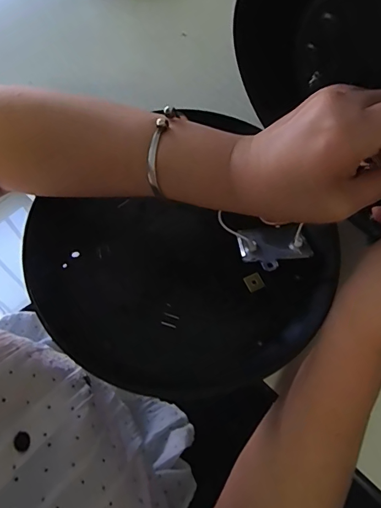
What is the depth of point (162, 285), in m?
0.338
